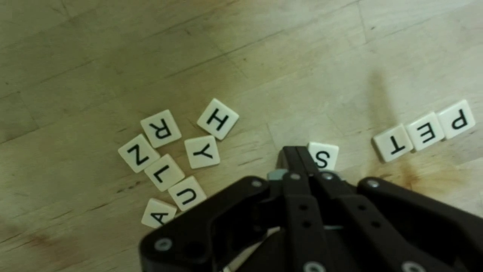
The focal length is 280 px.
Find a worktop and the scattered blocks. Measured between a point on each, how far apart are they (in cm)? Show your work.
Worktop: pixel (264, 53), depth ≈ 15.8 cm
Scattered blocks: pixel (202, 152), depth ≈ 16.8 cm
Gap across the image ≈ 6.8 cm
Depth gap = 16.8 − 15.8 = 1.0 cm
Straight-line distance = √(gap across the image² + depth gap²) = √(6.8² + 1.0²) = 6.9 cm
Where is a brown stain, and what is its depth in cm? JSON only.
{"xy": [434, 179], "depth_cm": 18.0}
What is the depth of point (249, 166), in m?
0.176
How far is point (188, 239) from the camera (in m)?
0.088
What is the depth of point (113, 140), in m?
0.171
